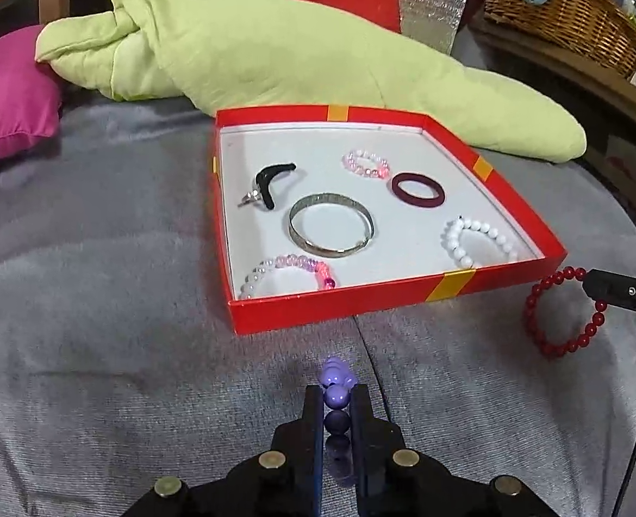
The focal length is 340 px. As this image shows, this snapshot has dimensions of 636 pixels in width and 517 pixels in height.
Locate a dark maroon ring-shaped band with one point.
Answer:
(417, 189)

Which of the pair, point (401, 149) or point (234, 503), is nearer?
point (234, 503)

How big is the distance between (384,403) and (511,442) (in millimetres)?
80

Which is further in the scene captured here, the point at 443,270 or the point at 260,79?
the point at 260,79

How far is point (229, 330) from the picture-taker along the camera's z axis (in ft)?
0.583

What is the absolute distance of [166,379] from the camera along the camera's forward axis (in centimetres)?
15.1

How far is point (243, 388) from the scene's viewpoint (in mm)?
154

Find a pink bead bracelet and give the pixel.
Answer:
(366, 163)

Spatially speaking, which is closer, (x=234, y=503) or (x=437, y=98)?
(x=234, y=503)

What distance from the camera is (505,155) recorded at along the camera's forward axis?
0.445 m

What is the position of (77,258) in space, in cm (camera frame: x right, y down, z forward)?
(-18.0, -0.8, 20.4)

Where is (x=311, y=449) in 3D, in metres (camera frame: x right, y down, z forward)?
(-0.002, 0.051, 0.079)

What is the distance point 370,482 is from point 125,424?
0.419 ft

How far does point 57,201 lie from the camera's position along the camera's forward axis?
0.845 feet

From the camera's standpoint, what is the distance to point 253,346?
0.173m

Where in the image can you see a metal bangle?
(332,224)

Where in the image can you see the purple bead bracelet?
(337, 398)

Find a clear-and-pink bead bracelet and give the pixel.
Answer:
(290,272)

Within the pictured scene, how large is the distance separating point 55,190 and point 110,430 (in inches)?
11.28

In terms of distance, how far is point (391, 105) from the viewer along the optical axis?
39.9 centimetres

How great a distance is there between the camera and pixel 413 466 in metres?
0.068

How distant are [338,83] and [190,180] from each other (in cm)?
21.9

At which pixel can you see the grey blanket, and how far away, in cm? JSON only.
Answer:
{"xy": [87, 371], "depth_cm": 14.6}
